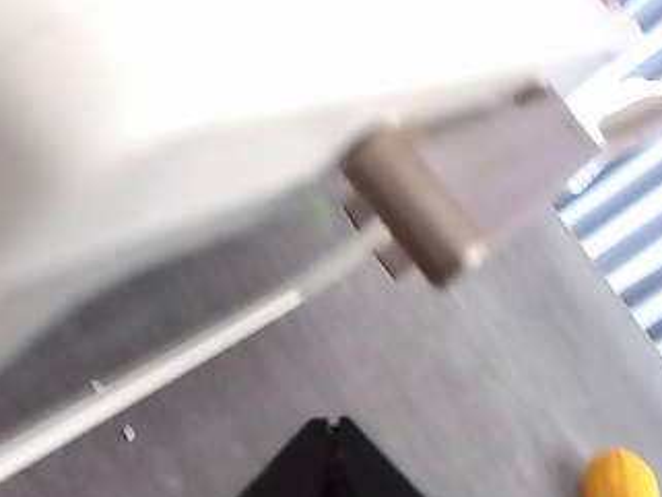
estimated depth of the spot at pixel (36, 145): 7.7 centimetres.
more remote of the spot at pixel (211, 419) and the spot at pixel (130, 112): The spot at pixel (211, 419).
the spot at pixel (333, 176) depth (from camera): 17.1 centimetres.
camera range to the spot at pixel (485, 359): 60.6 centimetres.
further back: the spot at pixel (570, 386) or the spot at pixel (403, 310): The spot at pixel (570, 386).
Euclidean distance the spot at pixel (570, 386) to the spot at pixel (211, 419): 38.1 centimetres.
